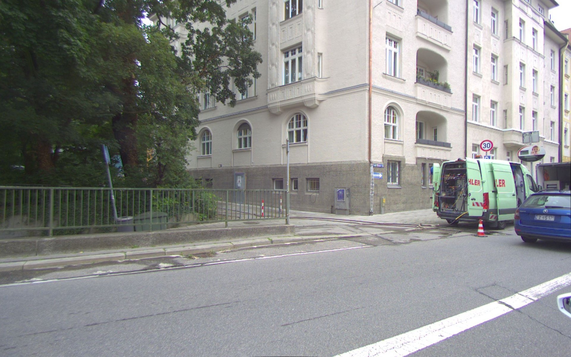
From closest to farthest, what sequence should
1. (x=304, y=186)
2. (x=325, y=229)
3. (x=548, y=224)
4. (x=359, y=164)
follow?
(x=548, y=224) < (x=325, y=229) < (x=359, y=164) < (x=304, y=186)

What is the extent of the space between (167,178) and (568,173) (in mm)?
25914

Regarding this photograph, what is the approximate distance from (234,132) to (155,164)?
10.2 metres

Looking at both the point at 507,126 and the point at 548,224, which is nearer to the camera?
the point at 548,224

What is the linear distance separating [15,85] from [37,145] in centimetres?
311

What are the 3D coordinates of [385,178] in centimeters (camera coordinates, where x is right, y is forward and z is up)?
(560, 1672, 11)

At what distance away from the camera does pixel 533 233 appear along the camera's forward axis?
7265mm

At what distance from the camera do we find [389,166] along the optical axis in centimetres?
1707

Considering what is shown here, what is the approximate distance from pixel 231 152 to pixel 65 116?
10965 mm

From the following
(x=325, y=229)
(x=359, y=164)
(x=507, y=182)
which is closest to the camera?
(x=325, y=229)

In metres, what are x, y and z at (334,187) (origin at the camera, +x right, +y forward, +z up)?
(2.55, 16.10, -0.38)

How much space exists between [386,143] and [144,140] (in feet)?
40.3

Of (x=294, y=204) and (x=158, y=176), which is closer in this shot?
(x=158, y=176)

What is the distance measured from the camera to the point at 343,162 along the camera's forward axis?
16.2 meters

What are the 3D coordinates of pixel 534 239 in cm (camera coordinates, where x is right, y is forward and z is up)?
(682, 809, -157)

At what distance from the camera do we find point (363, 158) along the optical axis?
51.2 feet

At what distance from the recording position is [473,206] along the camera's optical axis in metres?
10.3

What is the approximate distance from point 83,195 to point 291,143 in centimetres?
1123

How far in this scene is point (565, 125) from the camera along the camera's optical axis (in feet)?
109

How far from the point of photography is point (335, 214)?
49.3 ft

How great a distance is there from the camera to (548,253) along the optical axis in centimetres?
667

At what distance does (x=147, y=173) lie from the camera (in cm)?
1352
